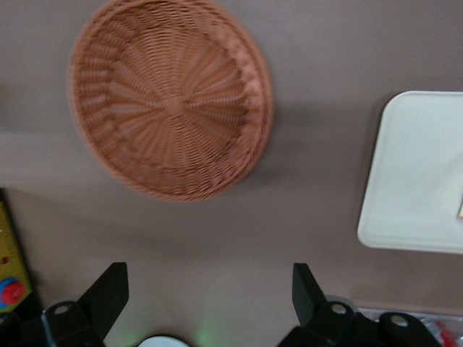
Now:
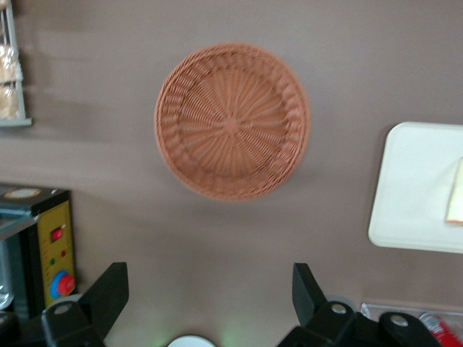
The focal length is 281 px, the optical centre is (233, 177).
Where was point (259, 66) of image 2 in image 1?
[199, 20]
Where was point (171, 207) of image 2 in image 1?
[119, 205]
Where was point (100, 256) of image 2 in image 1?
[53, 258]
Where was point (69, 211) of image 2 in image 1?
[5, 213]
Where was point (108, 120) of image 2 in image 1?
[26, 104]
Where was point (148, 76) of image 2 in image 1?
[63, 43]
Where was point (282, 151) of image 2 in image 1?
[241, 137]
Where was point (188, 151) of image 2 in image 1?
[126, 140]
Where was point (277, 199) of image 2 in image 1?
[243, 193]
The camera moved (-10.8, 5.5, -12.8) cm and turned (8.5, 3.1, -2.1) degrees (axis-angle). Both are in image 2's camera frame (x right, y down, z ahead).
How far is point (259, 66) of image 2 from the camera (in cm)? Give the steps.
Same point in image 1: (199, 20)
Lens distortion: small
Without the rotation = (199, 20) rotated by (-8.5, -3.1, 2.1) degrees = (191, 69)
Shift in x = 191 - 259 = -68 px
Pixels from centre = 191 - 233 = -42 px
Depth = (focal length · move right - pixels from centre · move ahead) / shift = (281 · (-10.8) - (-42) · (-12.8)) / (-68) = (-3034.8 - 537.6) / (-68) = -3572.4 / (-68) = 52.5 cm
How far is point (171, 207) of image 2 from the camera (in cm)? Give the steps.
Same point in image 1: (119, 205)
Lens distortion: small
Without the rotation = (119, 205) rotated by (-8.5, -3.1, 2.1) degrees = (96, 245)
Shift in x = 96 - 171 = -75 px
Pixels from centre = 96 - 233 = -137 px
Depth = (focal length · move right - pixels from centre · move ahead) / shift = (281 · (-10.8) - (-137) · (-12.8)) / (-75) = (-3034.8 - 1753.6) / (-75) = -4788.4 / (-75) = 63.8 cm
